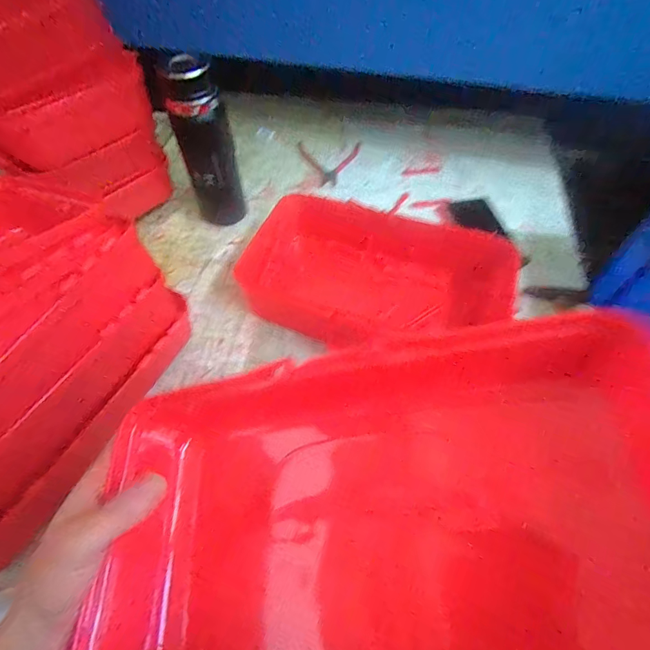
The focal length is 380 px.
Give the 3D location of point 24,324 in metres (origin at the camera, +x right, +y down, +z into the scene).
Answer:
(-0.255, -0.001, 0.321)

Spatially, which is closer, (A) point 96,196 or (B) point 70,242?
(B) point 70,242

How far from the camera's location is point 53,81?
1.579 ft

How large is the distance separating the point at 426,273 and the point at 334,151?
37.0 cm

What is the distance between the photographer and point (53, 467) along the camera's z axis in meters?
0.373

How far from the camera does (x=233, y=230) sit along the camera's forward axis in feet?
2.102

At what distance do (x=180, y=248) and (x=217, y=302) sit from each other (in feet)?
0.437

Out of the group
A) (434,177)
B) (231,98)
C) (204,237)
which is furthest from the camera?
(231,98)

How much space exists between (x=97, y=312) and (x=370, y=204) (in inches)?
19.37

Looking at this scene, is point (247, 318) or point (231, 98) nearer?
point (247, 318)

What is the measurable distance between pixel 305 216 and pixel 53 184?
334mm

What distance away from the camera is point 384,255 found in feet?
1.934

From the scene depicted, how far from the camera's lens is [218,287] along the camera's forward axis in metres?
0.586

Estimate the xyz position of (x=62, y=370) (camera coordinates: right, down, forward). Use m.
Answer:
(-0.244, 0.042, 0.351)

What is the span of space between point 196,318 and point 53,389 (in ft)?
0.720

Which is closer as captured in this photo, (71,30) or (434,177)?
(71,30)

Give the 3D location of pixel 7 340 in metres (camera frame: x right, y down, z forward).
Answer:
(-0.264, 0.013, 0.314)

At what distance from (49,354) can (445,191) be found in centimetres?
65.1

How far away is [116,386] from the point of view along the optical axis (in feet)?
1.334

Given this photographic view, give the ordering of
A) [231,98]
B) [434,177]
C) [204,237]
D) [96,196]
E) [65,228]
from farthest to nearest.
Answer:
[231,98] → [434,177] → [204,237] → [96,196] → [65,228]

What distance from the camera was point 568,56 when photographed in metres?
0.718

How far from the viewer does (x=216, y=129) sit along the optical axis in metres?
0.536

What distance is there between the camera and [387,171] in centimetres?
73.8
